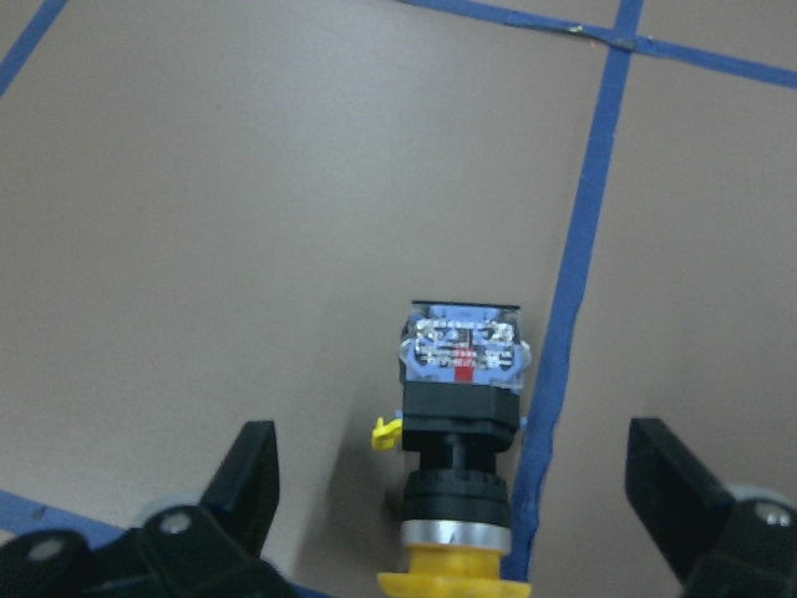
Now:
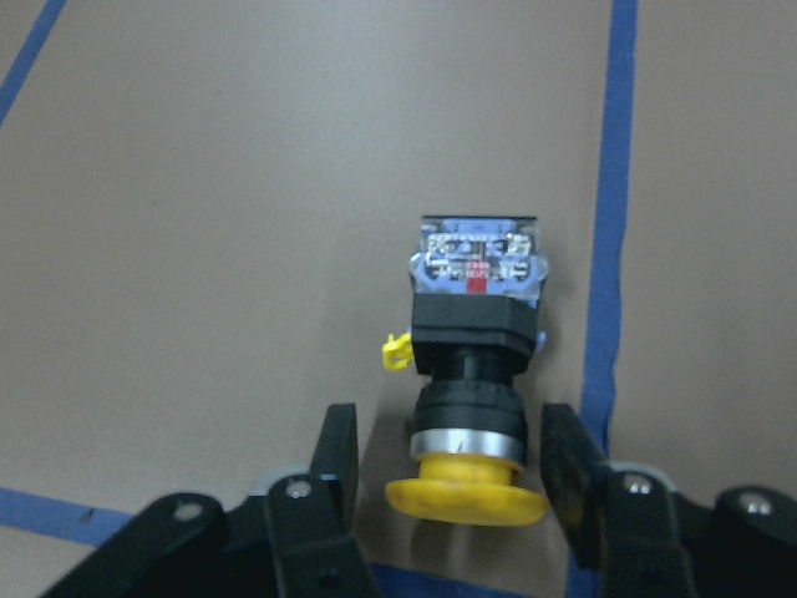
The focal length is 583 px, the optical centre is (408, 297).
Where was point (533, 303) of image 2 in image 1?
[516, 391]
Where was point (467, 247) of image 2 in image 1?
[455, 334]
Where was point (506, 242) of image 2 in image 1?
[491, 330]
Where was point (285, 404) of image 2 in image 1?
hidden
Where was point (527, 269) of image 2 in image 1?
[511, 359]
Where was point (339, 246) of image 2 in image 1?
[330, 297]
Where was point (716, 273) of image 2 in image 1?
[685, 371]
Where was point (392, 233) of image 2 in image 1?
[384, 292]
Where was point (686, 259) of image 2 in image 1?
[659, 354]
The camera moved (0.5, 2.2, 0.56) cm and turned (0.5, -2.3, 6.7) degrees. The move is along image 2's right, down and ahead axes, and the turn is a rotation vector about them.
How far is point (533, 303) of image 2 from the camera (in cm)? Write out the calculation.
Same point in image 1: (516, 391)
Lens distortion: small
Corrected for the turn = (516, 391) rotated by (-0.5, 2.3, -6.7) degrees = (551, 382)
Disparity in y = 382 − 303 = 79 px
Pixels from centre = 382 − 297 = 85 px
Depth = (focal length × move down − pixels from centre × move ahead) ÷ disparity = (583 × 2.2 − 85 × 0.56) ÷ 79 = (1282.6 − 47.6) ÷ 79 = 1235 ÷ 79 = 15.6 cm
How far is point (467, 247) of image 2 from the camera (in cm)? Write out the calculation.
Same point in image 1: (455, 334)
Lens distortion: small
Corrected for the turn = (455, 334) rotated by (-0.5, 2.3, -6.7) degrees = (483, 332)
Disparity in y = 332 − 247 = 85 px
Pixels from centre = 332 − 297 = 35 px
Depth = (focal length × move down − pixels from centre × move ahead) ÷ disparity = (583 × 2.2 − 35 × 0.56) ÷ 85 = (1282.6 − 19.6) ÷ 85 = 1263 ÷ 85 = 14.9 cm
